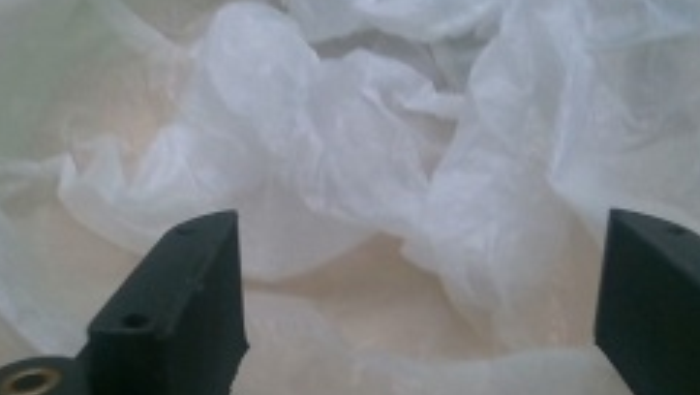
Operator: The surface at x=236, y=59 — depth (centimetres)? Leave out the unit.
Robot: 16.7
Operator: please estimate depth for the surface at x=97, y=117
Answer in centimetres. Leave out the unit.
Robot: 18.7
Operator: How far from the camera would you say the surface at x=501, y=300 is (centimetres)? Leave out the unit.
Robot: 13.8
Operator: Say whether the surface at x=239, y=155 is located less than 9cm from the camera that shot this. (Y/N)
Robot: N
